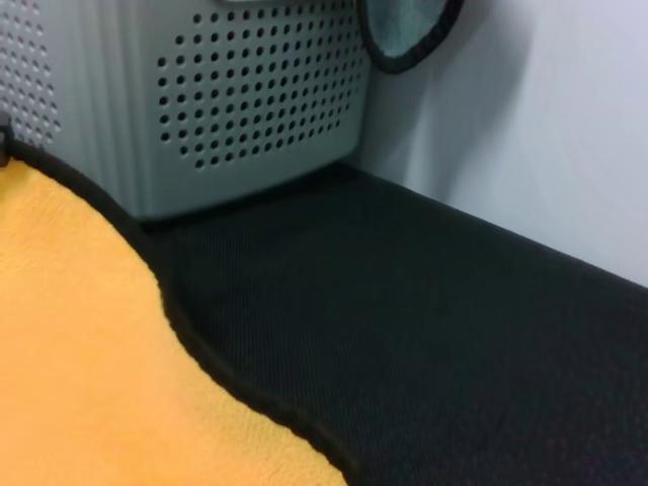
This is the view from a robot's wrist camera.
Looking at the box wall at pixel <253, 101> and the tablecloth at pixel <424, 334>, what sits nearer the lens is the tablecloth.
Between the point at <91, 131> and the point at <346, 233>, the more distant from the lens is the point at <346, 233>.
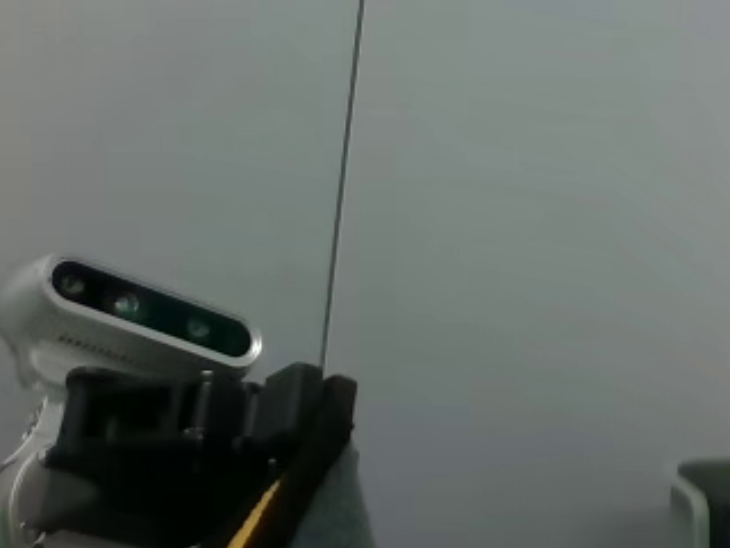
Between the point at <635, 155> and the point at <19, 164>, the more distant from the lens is the point at <635, 155>.
